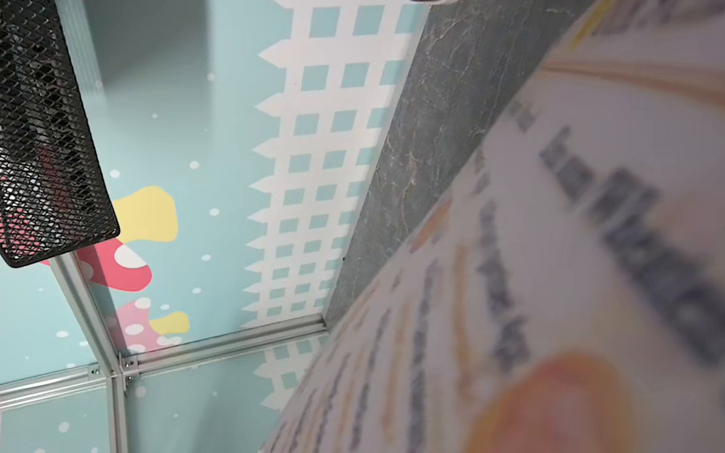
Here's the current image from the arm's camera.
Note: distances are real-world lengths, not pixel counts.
Euclidean the point at column 79, row 160–the point at column 59, row 335:
52.1 cm.
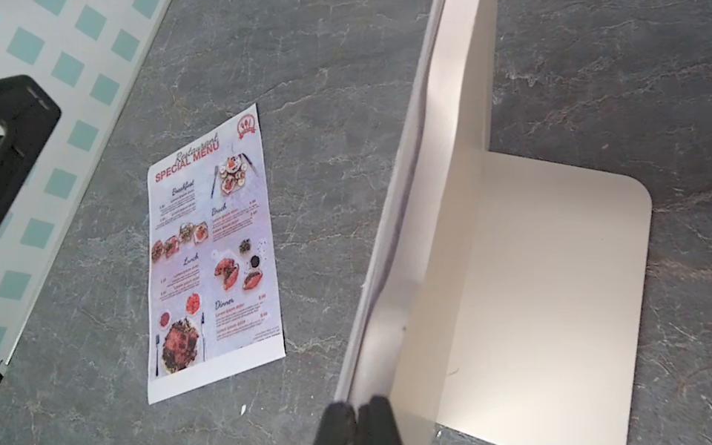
Euclidean the point at column 269, row 196–the point at column 683, row 310:
29.5 cm.
